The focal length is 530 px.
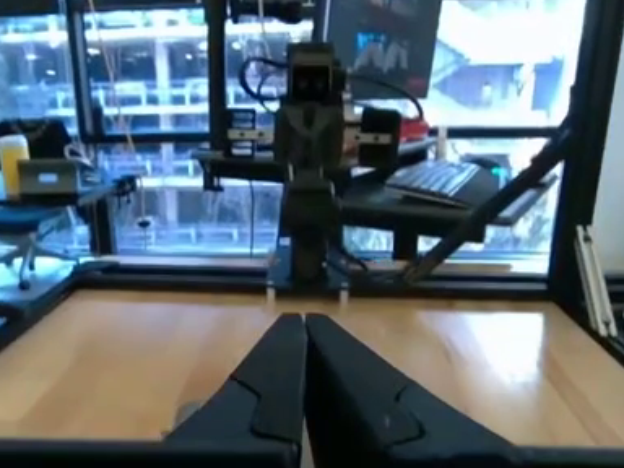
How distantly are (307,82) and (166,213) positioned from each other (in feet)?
9.554

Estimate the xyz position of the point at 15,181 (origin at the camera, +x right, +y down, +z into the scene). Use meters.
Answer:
(-1.118, -0.200, 1.874)

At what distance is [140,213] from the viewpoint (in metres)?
3.323

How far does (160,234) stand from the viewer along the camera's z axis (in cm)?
335.2

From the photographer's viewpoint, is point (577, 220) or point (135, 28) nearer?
point (577, 220)

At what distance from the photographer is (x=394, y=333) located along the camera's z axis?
2.227ft

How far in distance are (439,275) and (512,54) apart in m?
2.652

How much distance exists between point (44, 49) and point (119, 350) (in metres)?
3.105

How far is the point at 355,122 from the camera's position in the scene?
0.563 m

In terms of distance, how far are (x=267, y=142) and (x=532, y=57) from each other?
2954mm

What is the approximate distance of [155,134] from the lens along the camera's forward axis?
3225 mm

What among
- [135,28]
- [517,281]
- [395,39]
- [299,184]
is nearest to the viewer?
[299,184]

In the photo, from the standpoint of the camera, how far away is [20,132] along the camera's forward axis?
7.522 feet

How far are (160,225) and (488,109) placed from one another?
210.5 centimetres

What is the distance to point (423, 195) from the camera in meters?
1.048

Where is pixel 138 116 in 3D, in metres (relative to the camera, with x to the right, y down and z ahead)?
(-1.084, -0.735, 3.205)

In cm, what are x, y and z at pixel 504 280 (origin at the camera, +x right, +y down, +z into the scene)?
(28.5, 7.0, 82.1)

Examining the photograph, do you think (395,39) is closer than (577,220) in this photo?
No

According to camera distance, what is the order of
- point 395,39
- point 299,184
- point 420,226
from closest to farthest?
point 299,184, point 420,226, point 395,39

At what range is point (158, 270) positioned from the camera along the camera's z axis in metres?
0.835

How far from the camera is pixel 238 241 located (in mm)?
3352

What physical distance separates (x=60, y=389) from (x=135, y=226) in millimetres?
2982

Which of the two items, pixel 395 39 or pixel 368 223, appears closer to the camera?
pixel 368 223
